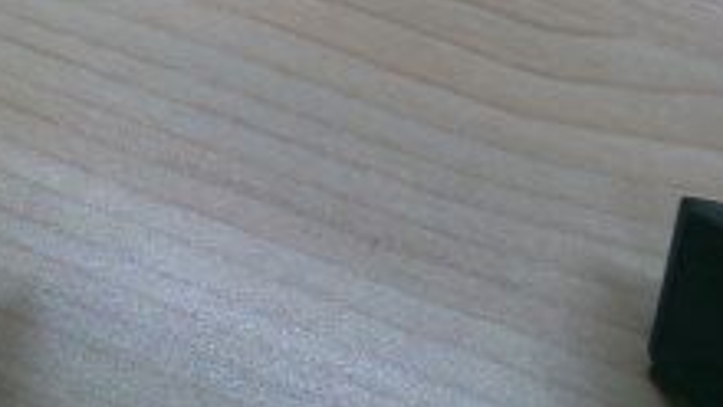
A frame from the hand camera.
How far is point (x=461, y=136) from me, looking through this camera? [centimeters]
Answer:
11.8 cm
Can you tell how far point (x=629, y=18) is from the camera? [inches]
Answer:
5.2 in
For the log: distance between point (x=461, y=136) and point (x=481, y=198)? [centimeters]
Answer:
1.1 cm
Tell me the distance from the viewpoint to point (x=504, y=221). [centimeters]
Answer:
11.3 cm
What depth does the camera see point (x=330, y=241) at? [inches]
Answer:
4.2 in
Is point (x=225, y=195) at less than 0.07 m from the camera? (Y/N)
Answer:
N
